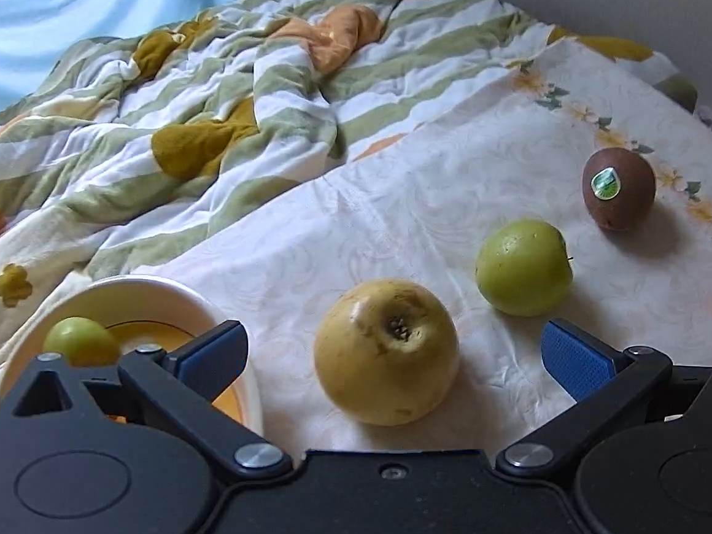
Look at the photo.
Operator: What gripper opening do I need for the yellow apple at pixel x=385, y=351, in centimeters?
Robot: About 6.7 cm.
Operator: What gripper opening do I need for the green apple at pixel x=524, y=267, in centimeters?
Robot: About 5.1 cm.
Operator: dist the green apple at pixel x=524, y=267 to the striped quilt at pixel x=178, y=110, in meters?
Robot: About 0.721 m.
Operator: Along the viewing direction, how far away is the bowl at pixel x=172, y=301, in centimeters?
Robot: About 23.9 cm.
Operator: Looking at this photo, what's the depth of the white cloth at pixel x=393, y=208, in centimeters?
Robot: About 30.5 cm.
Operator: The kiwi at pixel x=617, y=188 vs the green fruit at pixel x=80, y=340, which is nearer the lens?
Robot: The green fruit.
